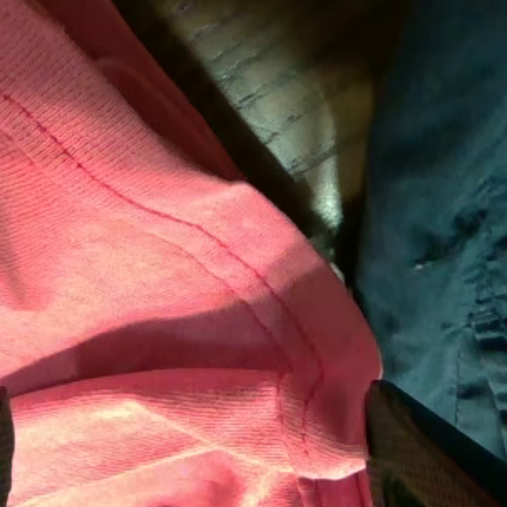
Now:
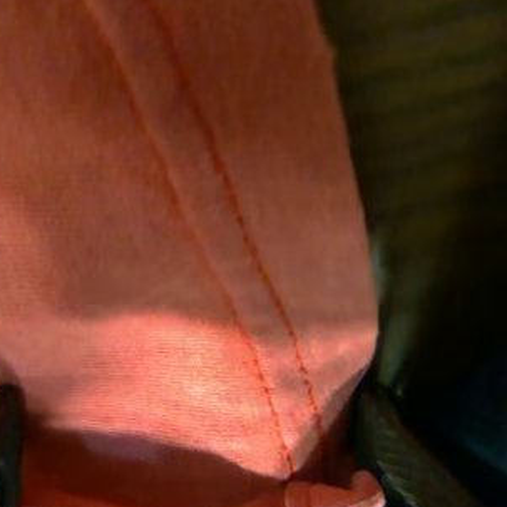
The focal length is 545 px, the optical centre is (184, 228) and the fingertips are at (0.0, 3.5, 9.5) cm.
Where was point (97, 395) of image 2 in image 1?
[80, 317]
